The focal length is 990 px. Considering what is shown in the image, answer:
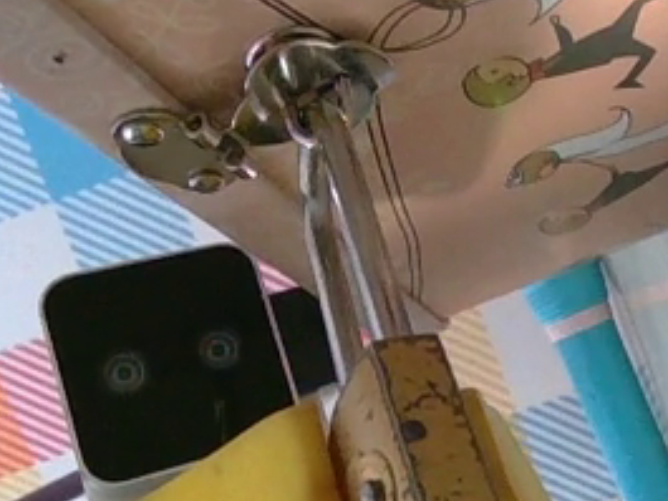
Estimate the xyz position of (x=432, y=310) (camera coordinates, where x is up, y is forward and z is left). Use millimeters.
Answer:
(-13, 213, -21)

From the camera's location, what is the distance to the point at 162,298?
20.0 centimetres

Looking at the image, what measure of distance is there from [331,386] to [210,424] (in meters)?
0.025

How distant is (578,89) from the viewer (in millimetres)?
160

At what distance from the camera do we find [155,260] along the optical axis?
0.665 ft

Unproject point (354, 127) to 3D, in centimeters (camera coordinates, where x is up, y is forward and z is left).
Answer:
(1.7, 14.4, -0.3)

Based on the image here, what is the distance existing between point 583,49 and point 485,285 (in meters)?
0.070

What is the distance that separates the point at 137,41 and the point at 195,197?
0.105ft

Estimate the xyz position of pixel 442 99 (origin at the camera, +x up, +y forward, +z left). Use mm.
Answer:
(23, 153, -17)

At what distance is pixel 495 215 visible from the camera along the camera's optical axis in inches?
7.38

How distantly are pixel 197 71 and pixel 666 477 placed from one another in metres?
0.426

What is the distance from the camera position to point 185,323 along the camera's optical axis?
19.9 centimetres

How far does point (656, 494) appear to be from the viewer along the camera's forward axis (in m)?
0.491

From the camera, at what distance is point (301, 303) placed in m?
0.205

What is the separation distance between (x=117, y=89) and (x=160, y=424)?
0.078 meters

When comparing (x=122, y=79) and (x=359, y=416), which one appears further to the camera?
(x=122, y=79)

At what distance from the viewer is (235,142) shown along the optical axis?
147 mm

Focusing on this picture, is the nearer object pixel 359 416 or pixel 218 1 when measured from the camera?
pixel 359 416

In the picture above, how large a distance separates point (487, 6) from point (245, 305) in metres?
0.087

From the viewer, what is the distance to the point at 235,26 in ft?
0.430
